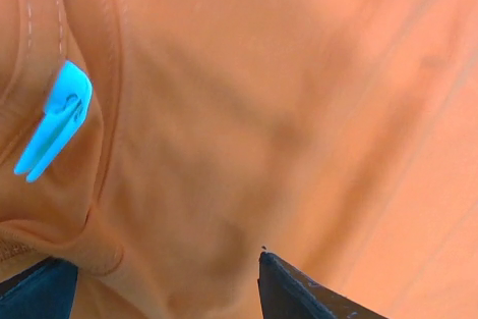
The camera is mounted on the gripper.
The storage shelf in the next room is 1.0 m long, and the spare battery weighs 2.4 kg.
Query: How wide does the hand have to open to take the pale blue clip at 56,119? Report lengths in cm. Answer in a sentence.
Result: The width across the pale blue clip at 56,119 works out to 1.0 cm.
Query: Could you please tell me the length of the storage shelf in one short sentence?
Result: The storage shelf is 1.0 m long.
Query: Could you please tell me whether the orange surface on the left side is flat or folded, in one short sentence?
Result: It is folded and bunched up on the left side.
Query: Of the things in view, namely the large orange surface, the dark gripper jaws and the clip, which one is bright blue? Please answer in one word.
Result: Clip
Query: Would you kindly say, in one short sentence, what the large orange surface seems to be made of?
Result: It seems to be made of fabric.
